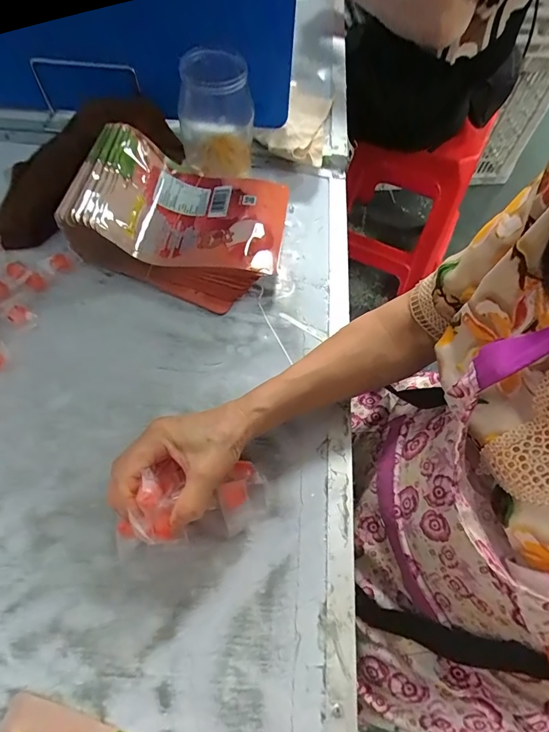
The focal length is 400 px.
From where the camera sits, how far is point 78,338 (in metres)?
0.469

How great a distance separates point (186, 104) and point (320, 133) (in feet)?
0.676

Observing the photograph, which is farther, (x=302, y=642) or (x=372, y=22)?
(x=372, y=22)

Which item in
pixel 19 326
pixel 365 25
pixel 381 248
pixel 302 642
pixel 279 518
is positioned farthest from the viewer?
pixel 381 248

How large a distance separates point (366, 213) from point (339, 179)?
3.051 feet

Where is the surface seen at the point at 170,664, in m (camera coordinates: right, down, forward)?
(-0.084, 0.243, 0.328)

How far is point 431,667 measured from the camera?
372 mm

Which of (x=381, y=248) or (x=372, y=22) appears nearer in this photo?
(x=372, y=22)

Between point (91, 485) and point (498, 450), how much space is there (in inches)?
13.77

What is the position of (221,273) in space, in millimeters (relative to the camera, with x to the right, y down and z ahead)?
(-63, -109, 476)

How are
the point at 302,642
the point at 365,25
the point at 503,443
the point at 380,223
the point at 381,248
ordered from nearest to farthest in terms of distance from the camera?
the point at 503,443 < the point at 302,642 < the point at 365,25 < the point at 381,248 < the point at 380,223

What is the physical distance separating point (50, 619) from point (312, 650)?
8.68 inches

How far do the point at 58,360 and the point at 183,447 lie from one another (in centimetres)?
22.3

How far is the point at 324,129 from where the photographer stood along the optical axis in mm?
616

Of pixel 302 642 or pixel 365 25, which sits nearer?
pixel 302 642

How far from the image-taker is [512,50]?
773 mm

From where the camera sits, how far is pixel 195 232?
1.636 ft

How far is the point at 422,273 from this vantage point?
1.165 meters

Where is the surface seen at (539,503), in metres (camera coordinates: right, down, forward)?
(0.153, 0.080, 0.235)

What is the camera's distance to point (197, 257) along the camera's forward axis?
47.9cm

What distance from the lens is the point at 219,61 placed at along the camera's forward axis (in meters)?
0.477

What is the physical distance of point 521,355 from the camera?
0.781 feet

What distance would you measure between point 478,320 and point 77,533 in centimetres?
38.6
